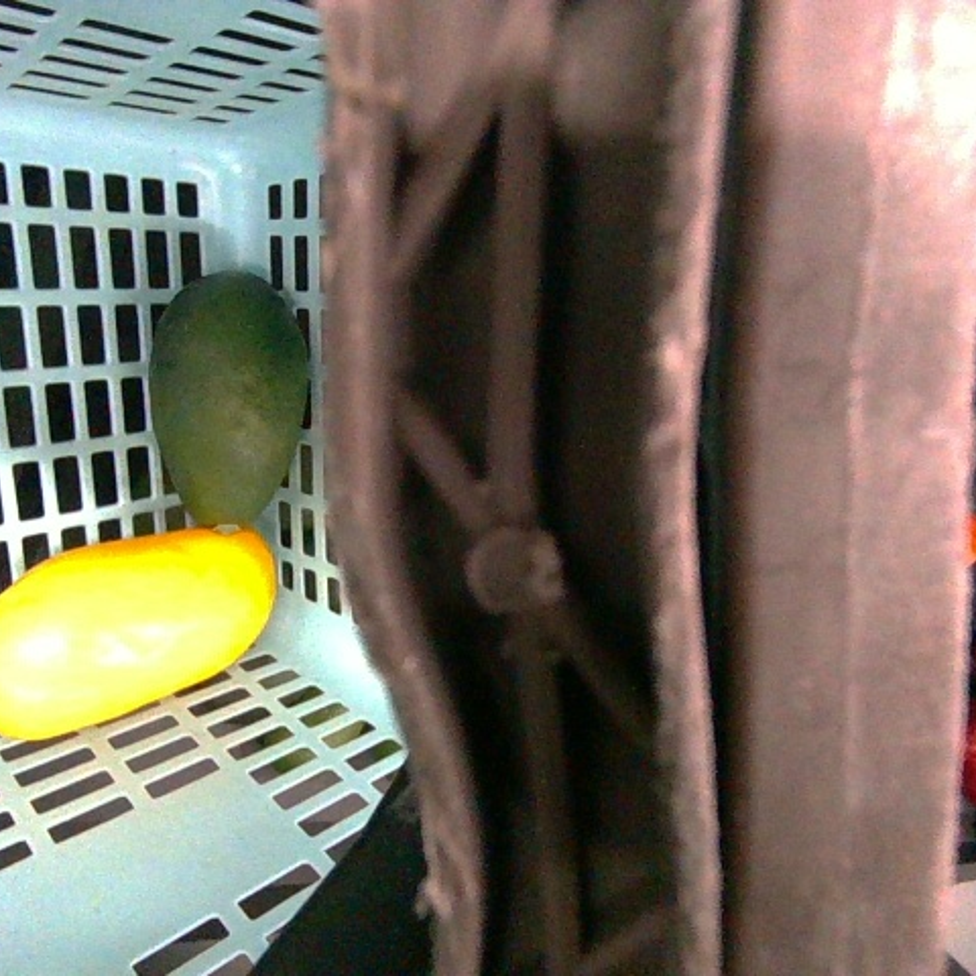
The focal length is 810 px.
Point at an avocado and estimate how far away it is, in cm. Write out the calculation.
Location: (230, 393)
Edge pixels: (151, 398), (308, 398)
Size in the image = 308 - 151 = 157 px
True size ≈ 5.1 cm
Depth = focal length * true size / size in the image = 810 * 5.1 / 157 = 26.3 cm
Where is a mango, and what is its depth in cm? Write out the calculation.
Location: (112, 629)
Edge pixels: (87, 545), (145, 706)
Size in the image = sqrt((145 - 87)^2 + (706 - 545)^2) = 171 px
True size ≈ 5.9 cm
Depth = focal length * true size / size in the image = 810 * 5.9 / 171 = 27.9 cm
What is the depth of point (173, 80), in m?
0.23
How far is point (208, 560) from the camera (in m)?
0.29
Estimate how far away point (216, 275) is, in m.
0.27
